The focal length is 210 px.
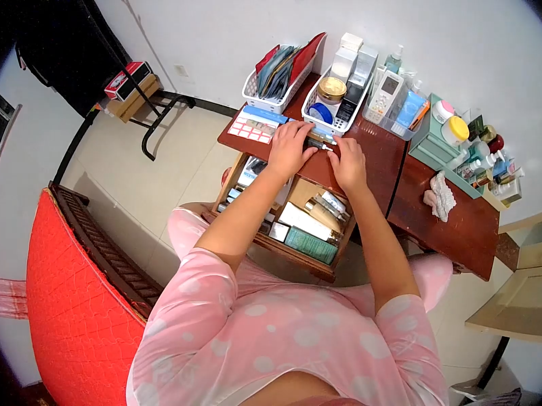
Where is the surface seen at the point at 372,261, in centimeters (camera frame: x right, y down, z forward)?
(20.0, 11.5, 36.7)

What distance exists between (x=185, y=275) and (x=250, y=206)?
17.8 cm

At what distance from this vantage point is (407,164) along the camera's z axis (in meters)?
0.461

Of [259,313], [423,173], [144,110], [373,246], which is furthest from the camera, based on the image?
[144,110]

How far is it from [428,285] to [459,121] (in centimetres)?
42.3

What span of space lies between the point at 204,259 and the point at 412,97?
597 mm

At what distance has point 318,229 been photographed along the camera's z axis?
21.37 inches

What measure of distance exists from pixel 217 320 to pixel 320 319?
0.154 metres

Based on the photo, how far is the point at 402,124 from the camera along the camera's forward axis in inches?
17.97

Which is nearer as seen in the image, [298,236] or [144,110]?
[298,236]

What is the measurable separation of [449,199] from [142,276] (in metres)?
1.150

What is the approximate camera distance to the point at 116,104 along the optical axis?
0.941 m

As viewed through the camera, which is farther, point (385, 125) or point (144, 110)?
point (144, 110)

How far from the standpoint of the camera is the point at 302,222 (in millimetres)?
556

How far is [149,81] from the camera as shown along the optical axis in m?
0.940

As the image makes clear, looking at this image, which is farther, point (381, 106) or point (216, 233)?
point (381, 106)

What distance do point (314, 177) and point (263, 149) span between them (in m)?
0.148

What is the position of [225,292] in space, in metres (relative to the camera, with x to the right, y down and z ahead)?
(-0.073, 0.139, 0.300)

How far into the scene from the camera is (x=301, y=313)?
288 millimetres

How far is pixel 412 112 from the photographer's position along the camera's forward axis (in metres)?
0.413

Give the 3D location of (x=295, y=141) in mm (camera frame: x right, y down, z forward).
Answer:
(52, -136, 444)

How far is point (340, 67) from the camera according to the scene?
0.412 m

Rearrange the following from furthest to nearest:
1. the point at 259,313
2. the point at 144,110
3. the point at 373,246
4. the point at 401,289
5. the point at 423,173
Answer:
the point at 144,110, the point at 423,173, the point at 373,246, the point at 401,289, the point at 259,313
